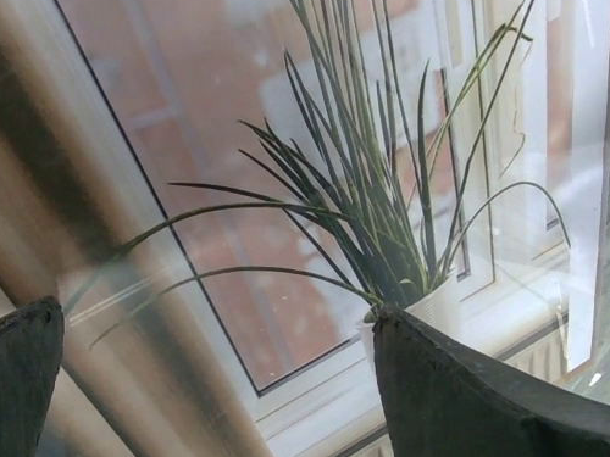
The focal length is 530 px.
Query: Is the camera closer to the point at (x=387, y=239) than to the point at (x=94, y=163)? (yes/no)
Result: no
Query: What's the z-distance of the point at (x=138, y=347) from the camera?
Result: ~16.6 cm
Query: How much distance separates the camera from the point at (x=159, y=48)?
Result: ~13.0 cm
Query: Is the point at (x=432, y=39) or is the point at (x=200, y=96) the farther one from the camera?
Result: the point at (x=432, y=39)
Query: If you measured straight from the point at (x=159, y=48) to the point at (x=5, y=352) with a ruler, what would you get?
Result: ~8.1 cm
Query: Roughly how far is the point at (x=387, y=239) from the point at (x=432, y=39) in the actual scene?
Result: ~6.8 cm
